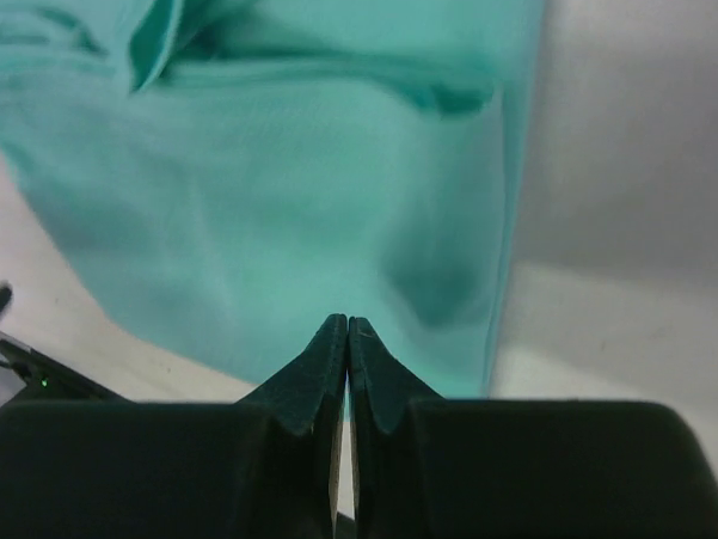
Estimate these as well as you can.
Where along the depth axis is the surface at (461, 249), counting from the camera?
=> approx. 15.9 centimeters
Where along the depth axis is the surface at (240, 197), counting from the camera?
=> approx. 19.4 centimeters
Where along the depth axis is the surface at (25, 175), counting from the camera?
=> approx. 25.9 centimeters
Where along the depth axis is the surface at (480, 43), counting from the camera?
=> approx. 11.8 centimeters
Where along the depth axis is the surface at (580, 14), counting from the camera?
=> approx. 10.4 centimeters
